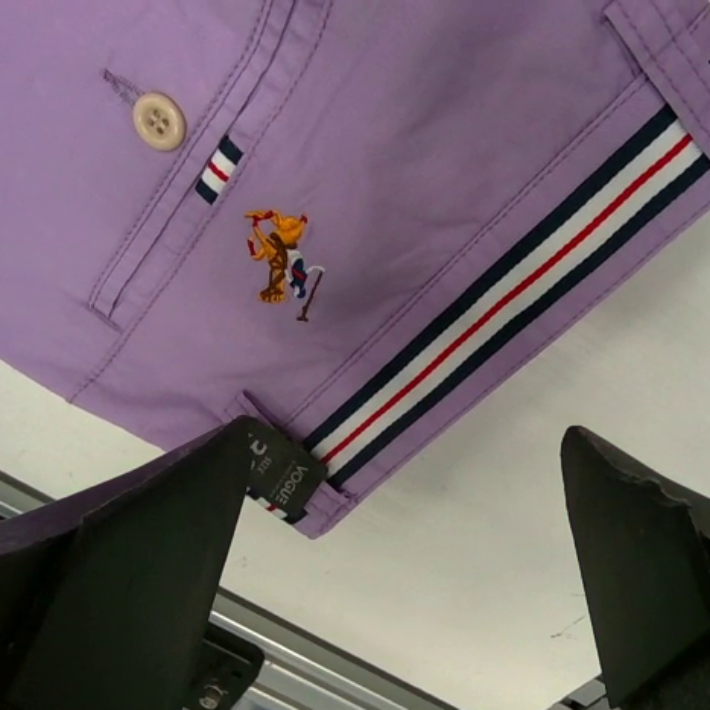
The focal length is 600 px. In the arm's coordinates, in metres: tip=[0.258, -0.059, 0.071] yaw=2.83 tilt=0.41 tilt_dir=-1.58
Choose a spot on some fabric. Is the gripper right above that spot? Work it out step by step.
Fabric: at (403, 189)
Where the gripper would land: (423, 373)
Error right in the picture ≈ -0.006 m
Error up in the picture ≈ 0.055 m
Picture right, in the arm's axes = (cos(yaw), sin(yaw)) = (cos(2.83), sin(2.83)) = (-0.952, 0.307)
Picture up, in the arm's axes = (-sin(yaw), cos(yaw)) = (-0.307, -0.952)
Move = error right * picture right + error up * picture up = -0.006 * (-0.952, 0.307) + 0.055 * (-0.307, -0.952) = (-0.011, -0.054) m
Target = tip + move = (0.258, -0.059) + (-0.011, -0.054) = (0.247, -0.113) m
Length of the move = sqrt((-0.011)^2 + (-0.054)^2) = 0.055 m
Lined up (within 0.02 m)? 0.055 >= 0.02, so no
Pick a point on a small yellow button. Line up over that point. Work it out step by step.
Small yellow button: at (160, 122)
Where the gripper would land: (423, 373)
Error right in the picture ≈ -0.076 m
Error up in the picture ≈ 0.069 m
Picture right, in the arm's axes = (cos(yaw), sin(yaw)) = (cos(2.83), sin(2.83)) = (-0.952, 0.307)
Picture up, in the arm's axes = (-sin(yaw), cos(yaw)) = (-0.307, -0.952)
Move = error right * picture right + error up * picture up = -0.076 * (-0.952, 0.307) + 0.069 * (-0.307, -0.952) = (0.051, -0.089) m
Target = tip + move = (0.258, -0.059) + (0.051, -0.089) = (0.309, -0.148) m
Length of the move = sqrt(0.051^2 + (-0.089)^2) = 0.103 m
Lined up to begin with (within 0.02 m)? 0.103 >= 0.02, so no
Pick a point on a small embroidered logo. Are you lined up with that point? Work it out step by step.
Small embroidered logo: at (278, 247)
Where the gripper would land: (423, 373)
Error right in the picture ≈ -0.043 m
Error up in the picture ≈ 0.036 m
Picture right, in the arm's axes = (cos(yaw), sin(yaw)) = (cos(2.83), sin(2.83)) = (-0.952, 0.307)
Picture up, in the arm's axes = (-sin(yaw), cos(yaw)) = (-0.307, -0.952)
Move = error right * picture right + error up * picture up = -0.043 * (-0.952, 0.307) + 0.036 * (-0.307, -0.952) = (0.030, -0.047) m
Target = tip + move = (0.258, -0.059) + (0.030, -0.047) = (0.288, -0.106) m
Length of the move = sqrt(0.030^2 + (-0.047)^2) = 0.056 m
Lined up (within 0.02 m)? 0.056 >= 0.02, so no
